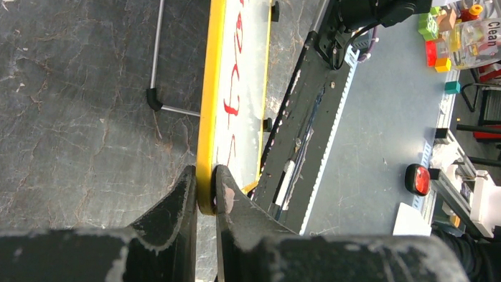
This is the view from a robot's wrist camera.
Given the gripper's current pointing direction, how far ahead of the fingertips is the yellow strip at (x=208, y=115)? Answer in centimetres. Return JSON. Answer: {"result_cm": 0.6}
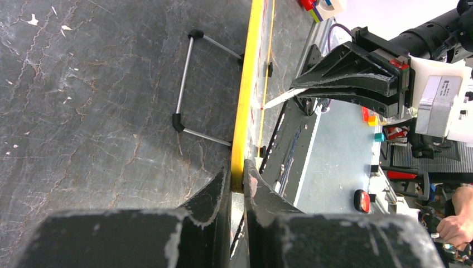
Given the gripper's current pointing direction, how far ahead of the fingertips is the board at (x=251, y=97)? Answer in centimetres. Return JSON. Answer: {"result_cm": 1.9}
